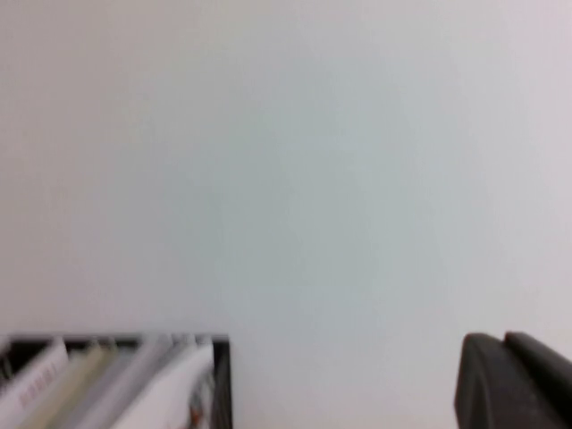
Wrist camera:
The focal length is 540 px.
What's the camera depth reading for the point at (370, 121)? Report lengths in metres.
0.489
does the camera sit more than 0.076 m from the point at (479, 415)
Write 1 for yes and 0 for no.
1
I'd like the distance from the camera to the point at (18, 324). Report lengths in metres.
0.575
